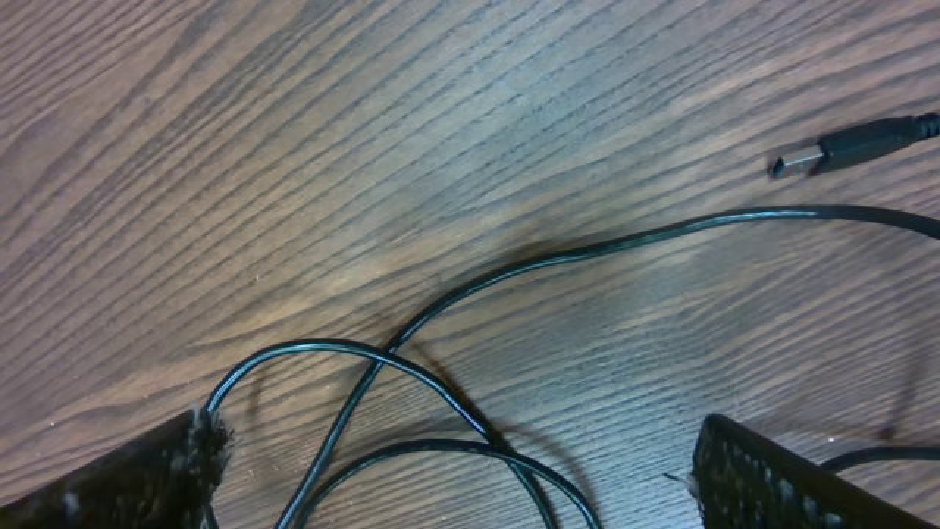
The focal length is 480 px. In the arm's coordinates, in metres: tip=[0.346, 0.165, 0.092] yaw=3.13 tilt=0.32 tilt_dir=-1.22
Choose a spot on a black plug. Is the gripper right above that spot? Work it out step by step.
Black plug: pixel (859, 144)
Spot straight below the gripper: (494, 316)
Gap right in the picture ≈ 0.125 m
Gap up in the picture ≈ 0.067 m
Picture right, in the arm's axes = (cos(yaw), sin(yaw)) = (cos(3.13), sin(3.13)) = (-1.000, 0.012)
Picture up, in the arm's axes = (-sin(yaw), cos(yaw)) = (-0.012, -1.000)
Move = gap right × picture right + gap up × picture up = 0.125 × (-1.000, 0.012) + 0.067 × (-0.012, -1.000) = (-0.126, -0.066) m
Goal = tip + move = (0.346, 0.165) + (-0.126, -0.066) = (0.220, 0.099) m
Length of the move = √((-0.126)² + (-0.066)²) = 0.142 m
Lined up (within 0.02 m)? 0.142 ≥ 0.02, so no
